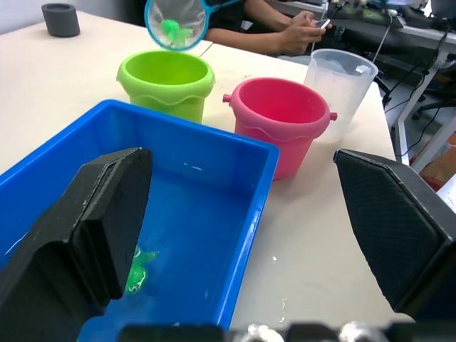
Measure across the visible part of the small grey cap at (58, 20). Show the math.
True size ≈ 6.4 cm
Endpoints: (46, 23), (76, 16)
Size in pixels = √((76 − 46)² + (23 − 16)²) = 31 px
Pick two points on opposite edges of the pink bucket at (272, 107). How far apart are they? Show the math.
True size ≈ 11.1 cm
Endpoints: (249, 79), (308, 149)
Size in pixels = √((308 − 249)² + (149 − 79)²) = 92 px
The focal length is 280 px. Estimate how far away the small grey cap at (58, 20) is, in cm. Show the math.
Depth = focal length × true size / size in pixels = 280 × 6.4 / 31 = 57.8 cm
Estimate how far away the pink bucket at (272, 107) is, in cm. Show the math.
Depth = focal length × true size / size in pixels = 280 × 11.1 / 92 = 33.8 cm
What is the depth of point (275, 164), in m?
0.253
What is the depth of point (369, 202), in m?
0.077
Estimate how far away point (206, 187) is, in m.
0.309
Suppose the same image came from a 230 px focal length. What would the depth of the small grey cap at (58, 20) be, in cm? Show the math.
Depth = focal length × true size / size in pixels = 230 × 6.4 / 31 = 47.5 cm
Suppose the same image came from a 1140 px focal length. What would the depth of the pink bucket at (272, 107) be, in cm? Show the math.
Depth = focal length × true size / size in pixels = 1140 × 11.1 / 92 = 137.5 cm
